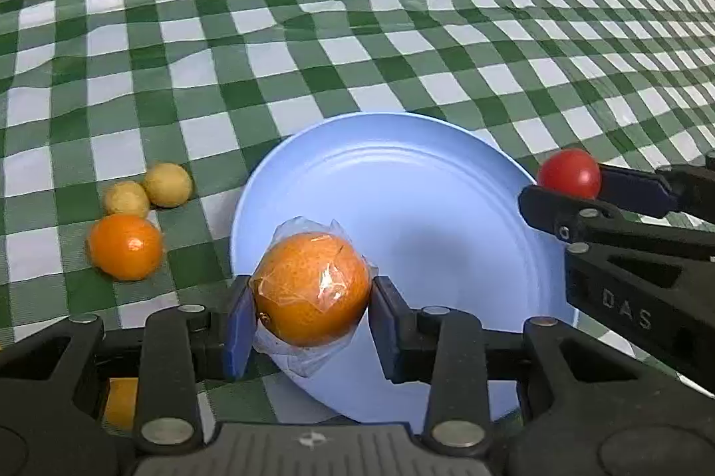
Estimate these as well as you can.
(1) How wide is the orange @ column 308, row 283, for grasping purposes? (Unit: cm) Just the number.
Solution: 3
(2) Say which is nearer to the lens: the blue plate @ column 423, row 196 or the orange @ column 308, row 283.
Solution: orange
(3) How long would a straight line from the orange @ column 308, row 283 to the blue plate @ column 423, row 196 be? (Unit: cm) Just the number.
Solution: 18
